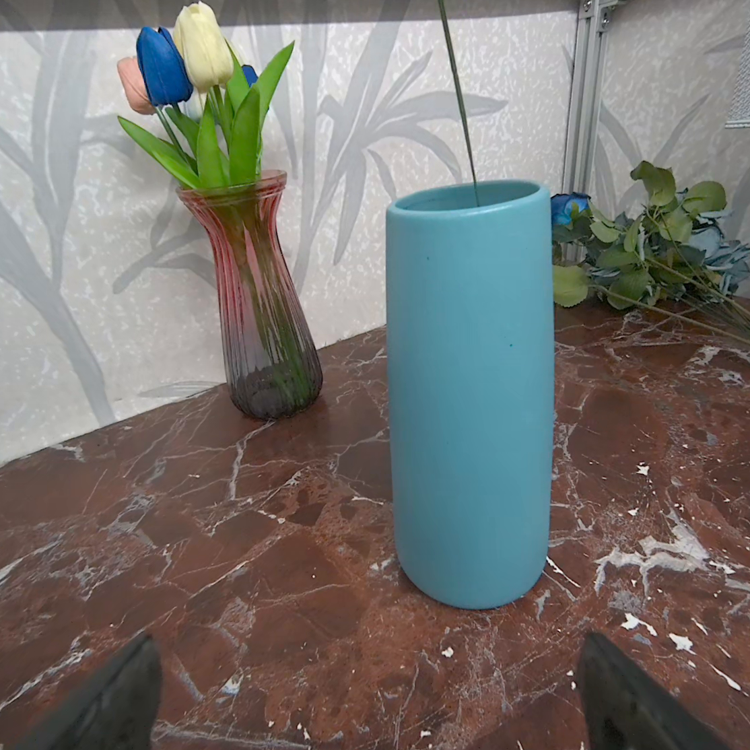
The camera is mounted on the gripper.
How wide does the tall blue vase near column 471, row 281 measure? Report lengths in mm. Number only.
Answer: 83
Compute the real length of the tall blue vase near column 471, row 281. Report lengths in mm. Number only.
Answer: 222
Estimate how far from the lens the tall blue vase near column 471, row 281 is. Report lengths in mm. Number only.
Answer: 189
